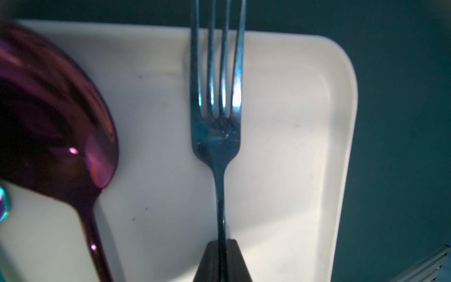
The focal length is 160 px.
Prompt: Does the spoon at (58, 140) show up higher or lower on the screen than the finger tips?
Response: higher

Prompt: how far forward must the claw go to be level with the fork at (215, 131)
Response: ~0.8 centimetres

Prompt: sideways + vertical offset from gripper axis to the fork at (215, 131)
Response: 0.4 centimetres left and 6.1 centimetres up

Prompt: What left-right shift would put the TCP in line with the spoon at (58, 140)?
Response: 5.9 centimetres left

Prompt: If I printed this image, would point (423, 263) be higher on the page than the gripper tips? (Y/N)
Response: N

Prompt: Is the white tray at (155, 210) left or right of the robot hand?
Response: left

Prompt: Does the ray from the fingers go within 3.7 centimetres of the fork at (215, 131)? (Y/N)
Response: N

